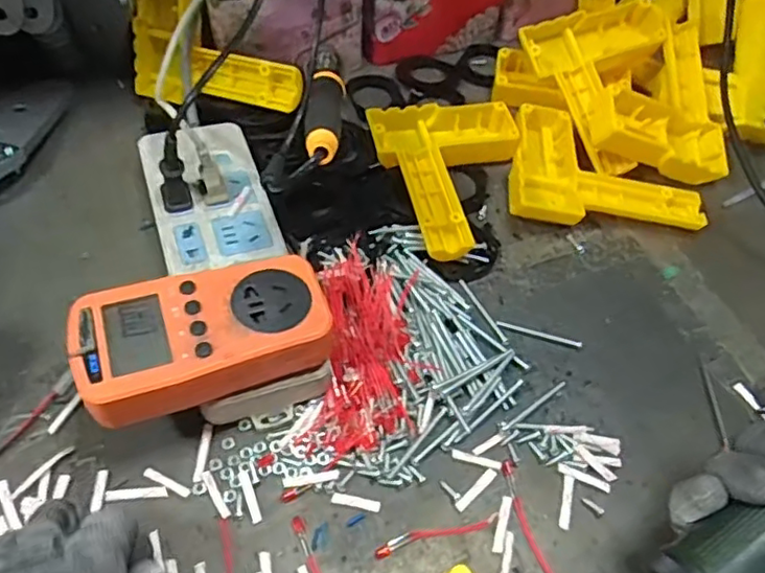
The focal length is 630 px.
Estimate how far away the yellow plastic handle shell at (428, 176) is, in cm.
47.9
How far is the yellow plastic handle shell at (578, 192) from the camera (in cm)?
49.0
